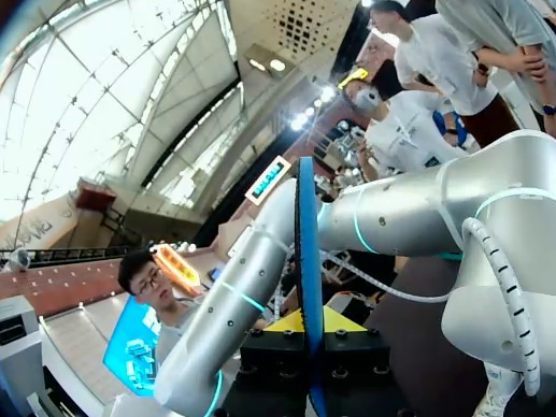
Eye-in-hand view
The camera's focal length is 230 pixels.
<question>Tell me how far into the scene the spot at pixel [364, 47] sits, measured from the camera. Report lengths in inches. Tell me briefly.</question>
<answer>The spot at pixel [364, 47] is at a depth of 224.0 in.</answer>
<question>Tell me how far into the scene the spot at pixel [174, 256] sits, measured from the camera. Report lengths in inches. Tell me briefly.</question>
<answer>The spot at pixel [174, 256] is at a depth of 191.0 in.</answer>
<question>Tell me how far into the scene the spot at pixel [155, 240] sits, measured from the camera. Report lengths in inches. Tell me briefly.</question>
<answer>The spot at pixel [155, 240] is at a depth of 252.7 in.</answer>
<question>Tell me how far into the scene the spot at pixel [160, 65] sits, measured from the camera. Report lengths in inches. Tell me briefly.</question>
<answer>The spot at pixel [160, 65] is at a depth of 145.5 in.</answer>
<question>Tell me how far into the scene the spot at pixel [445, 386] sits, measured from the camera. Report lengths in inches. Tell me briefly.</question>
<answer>The spot at pixel [445, 386] is at a depth of 11.4 in.</answer>
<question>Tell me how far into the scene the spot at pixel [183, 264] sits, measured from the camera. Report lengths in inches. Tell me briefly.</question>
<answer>The spot at pixel [183, 264] is at a depth of 188.7 in.</answer>
